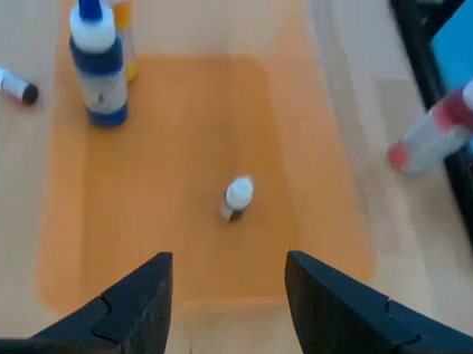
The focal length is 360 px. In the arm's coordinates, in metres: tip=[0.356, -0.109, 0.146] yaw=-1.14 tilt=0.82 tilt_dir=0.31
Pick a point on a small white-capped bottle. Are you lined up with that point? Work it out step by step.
Small white-capped bottle: pixel (236, 199)
Spot straight below the gripper: (175, 333)
Offset right in the image ≈ 0.037 m
Offset up in the image ≈ 0.083 m
Image right, in the arm's axes = (cos(yaw), sin(yaw)) = (cos(-1.14), sin(-1.14)) = (0.418, -0.909)
Image up, in the arm's axes = (-sin(yaw), cos(yaw)) = (0.909, 0.418)
Move = offset right × image right + offset up × image up = 0.037 × (0.418, -0.909) + 0.083 × (0.909, 0.418) = (0.091, 0.001) m
New position = tip + move = (0.356, -0.109) + (0.091, 0.001) = (0.447, -0.108) m
Length of the move = √(0.091² + 0.001²) = 0.091 m
Lined up (within 0.02 m)? 0.091 ≥ 0.02, so no
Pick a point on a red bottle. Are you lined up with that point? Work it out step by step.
Red bottle: pixel (452, 111)
Spot straight below the gripper: (175, 333)
Offset right in the image ≈ 0.187 m
Offset up in the image ≈ 0.141 m
Image right, in the arm's axes = (cos(yaw), sin(yaw)) = (cos(-1.14), sin(-1.14)) = (0.418, -0.909)
Image up, in the arm's axes = (-sin(yaw), cos(yaw)) = (0.909, 0.418)
Move = offset right × image right + offset up × image up = 0.187 × (0.418, -0.909) + 0.141 × (0.909, 0.418) = (0.206, -0.111) m
New position = tip + move = (0.356, -0.109) + (0.206, -0.111) = (0.562, -0.220) m
Length of the move = √(0.206² + (-0.111)²) = 0.234 m
Lined up (within 0.02 m)? 0.234 ≥ 0.02, so no
